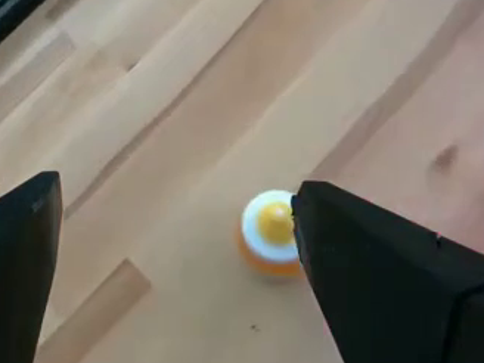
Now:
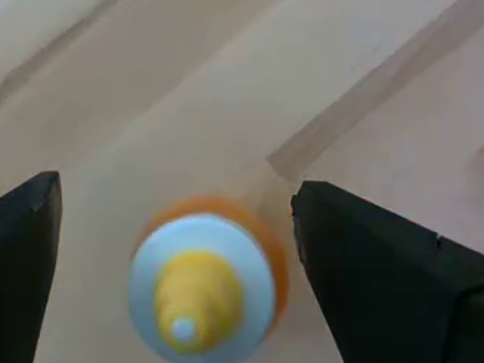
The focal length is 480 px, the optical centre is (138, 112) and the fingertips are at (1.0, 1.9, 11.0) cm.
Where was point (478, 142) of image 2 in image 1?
[427, 161]
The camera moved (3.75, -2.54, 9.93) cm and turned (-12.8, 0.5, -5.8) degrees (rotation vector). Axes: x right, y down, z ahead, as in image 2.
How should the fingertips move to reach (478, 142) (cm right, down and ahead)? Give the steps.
In image 1: (427, 161)
Lens distortion: small
Corrected for the turn = (427, 161) rotated by (12.8, -0.5, 5.8) degrees = (419, 82)
Shift in y = 82 − 142 = -60 px
Pixels from centre = 82 − 112 = -30 px
Depth = (focal length × move down − pixels from centre × move ahead) ÷ shift = (480 × (-2.54) − (-30) × 9.93) ÷ (-60) = (-1219.2 − (-297.9)) ÷ (-60) = -921.3 ÷ (-60) = 15.4 cm
Right of the camera ≈ 11.1 cm
Down from the camera ≈ 1.0 cm
Offset = (right, down, depth) − fingertips = (11.1, 1.0, 15.4) − (1.0, 1.9, 11.0) = (10.1, -0.9, 4.4) cm
If I closed now, would that point be between the fingertips? no
